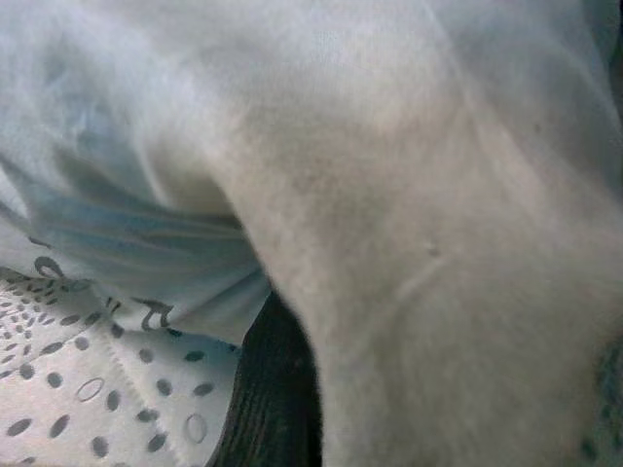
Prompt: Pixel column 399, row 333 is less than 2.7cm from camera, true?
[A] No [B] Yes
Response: [A] No

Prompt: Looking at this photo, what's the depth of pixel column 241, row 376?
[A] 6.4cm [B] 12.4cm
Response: [A] 6.4cm

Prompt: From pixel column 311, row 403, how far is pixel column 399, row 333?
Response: 1.8cm

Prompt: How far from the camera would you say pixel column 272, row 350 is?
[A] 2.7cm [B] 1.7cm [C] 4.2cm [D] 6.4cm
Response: [D] 6.4cm

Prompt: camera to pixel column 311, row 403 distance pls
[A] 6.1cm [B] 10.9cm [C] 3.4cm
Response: [A] 6.1cm

